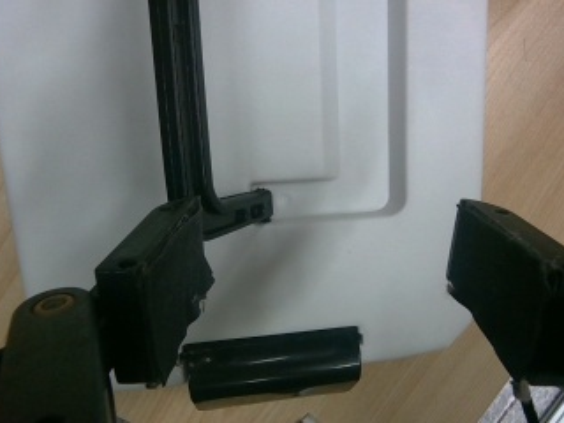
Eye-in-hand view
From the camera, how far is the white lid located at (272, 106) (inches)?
6
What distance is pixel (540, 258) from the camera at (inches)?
3
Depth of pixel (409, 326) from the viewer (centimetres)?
16
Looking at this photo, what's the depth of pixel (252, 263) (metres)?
0.15
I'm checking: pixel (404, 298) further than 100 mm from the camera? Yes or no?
Yes.
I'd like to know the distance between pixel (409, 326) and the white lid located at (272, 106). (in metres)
0.10
